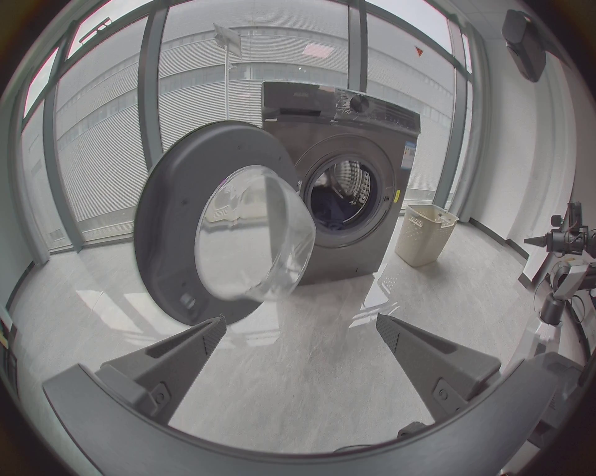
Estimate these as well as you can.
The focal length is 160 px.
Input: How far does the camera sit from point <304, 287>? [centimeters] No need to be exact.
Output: approx. 80 cm
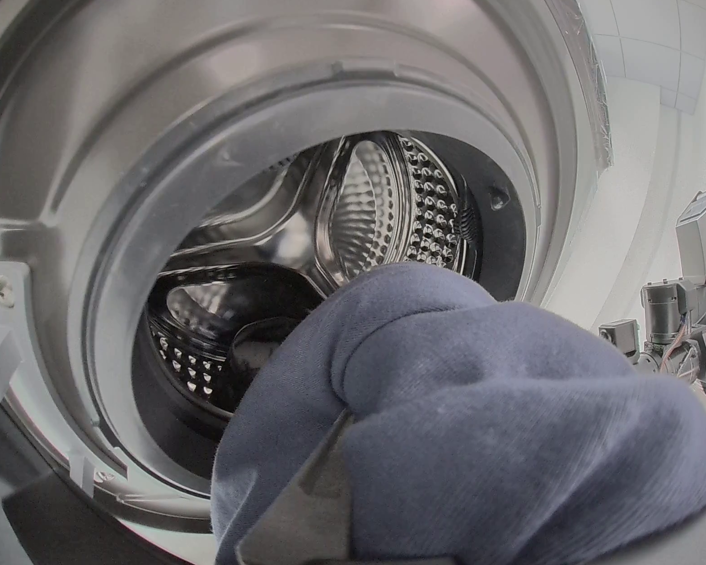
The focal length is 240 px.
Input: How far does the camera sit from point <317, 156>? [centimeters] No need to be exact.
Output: approx. 31 cm
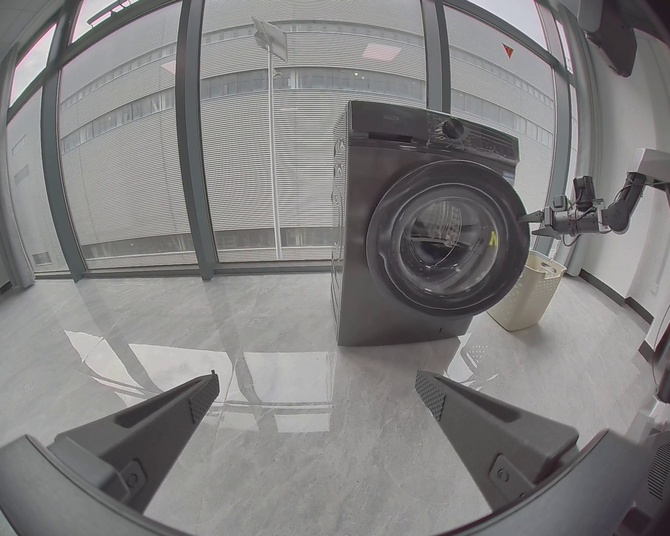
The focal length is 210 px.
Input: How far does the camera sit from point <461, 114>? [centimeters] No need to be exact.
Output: approx. 105 cm
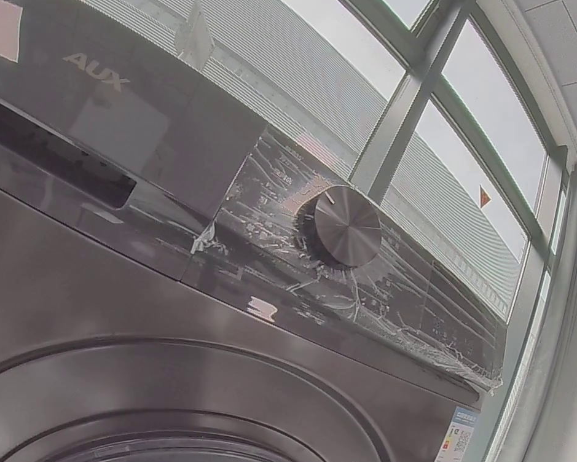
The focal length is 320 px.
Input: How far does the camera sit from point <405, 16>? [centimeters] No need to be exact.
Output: approx. 140 cm
